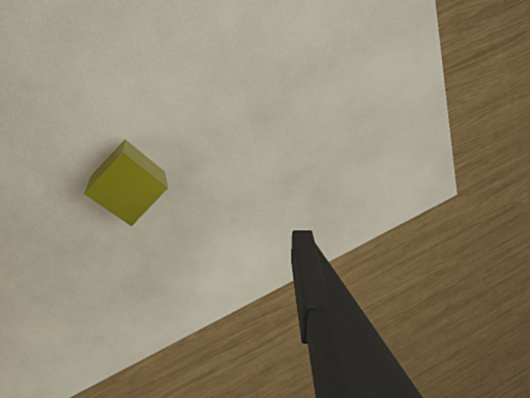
The vertical component of pixel 9,103's offset from the gripper axis, in the wrist image, is 3.5 cm up.
The side offset from the fingertips to pixel 31,361 works out to 7.2 cm to the left.
With respect to the fingers, the block is located on the left.
For a straight-on approach to pixel 95,346, shift the end effector 4.5 cm to the left and 8.3 cm down.
For alignment with pixel 9,103, the direction of travel is left.
